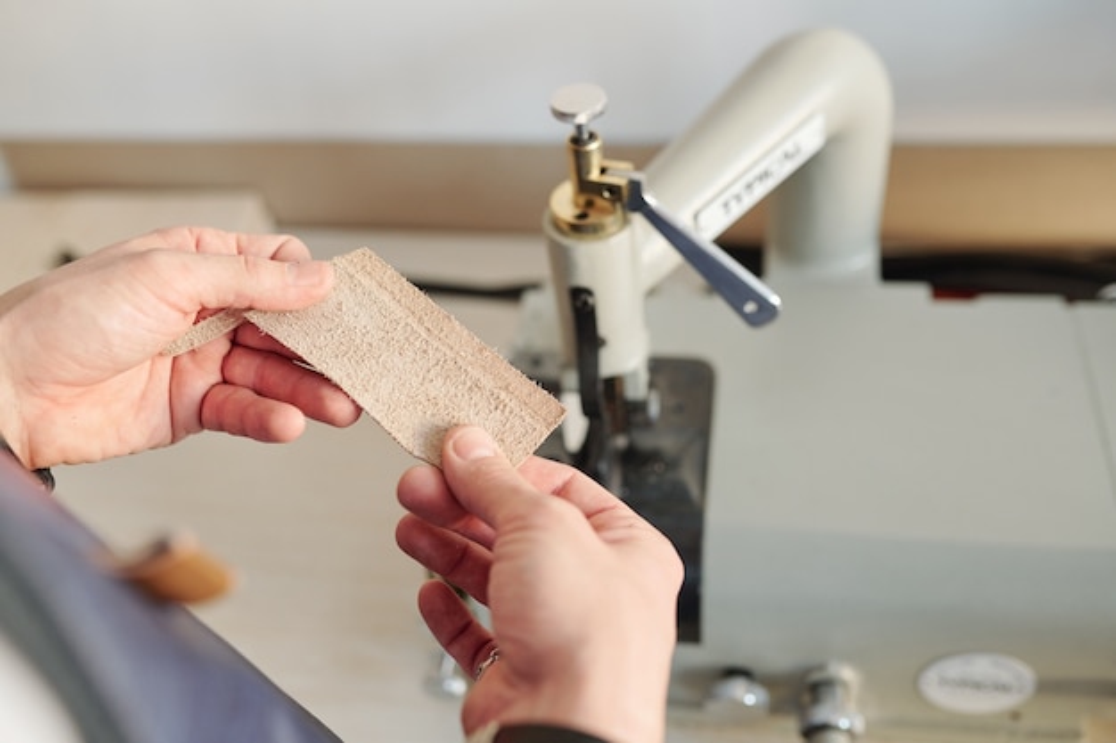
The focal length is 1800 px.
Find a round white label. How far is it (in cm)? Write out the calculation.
Position in the image: (977, 683)
Endpoints: (919, 685), (1036, 679)
Size in the image = √((1036 − 919)² + (685 − 679)²) = 117 px
Physical size ≈ 5.1 cm
Distance = focal length × physical size ÷ size in the image = 1800 × 5.1 ÷ 117 = 78.5 cm
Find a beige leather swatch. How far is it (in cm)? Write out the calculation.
Position in the image: (405, 362)
Endpoints: (205, 319), (555, 426)
Size in the image = √((555 − 205)² + (426 − 319)²) = 366 px
Physical size ≈ 13.8 cm
Distance = focal length × physical size ÷ size in the image = 1800 × 13.8 ÷ 366 = 67.9 cm
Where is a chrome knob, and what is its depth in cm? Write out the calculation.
Position in the image: (737, 695)
Endpoints: (706, 695), (771, 697)
Size in the image = √((771 − 706)² + (697 − 695)²) = 65 px
Physical size ≈ 2.8 cm
Distance = focal length × physical size ÷ size in the image = 1800 × 2.8 ÷ 65 = 77.5 cm
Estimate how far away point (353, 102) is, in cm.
100.2
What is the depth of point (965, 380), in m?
0.793
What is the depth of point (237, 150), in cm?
104.6
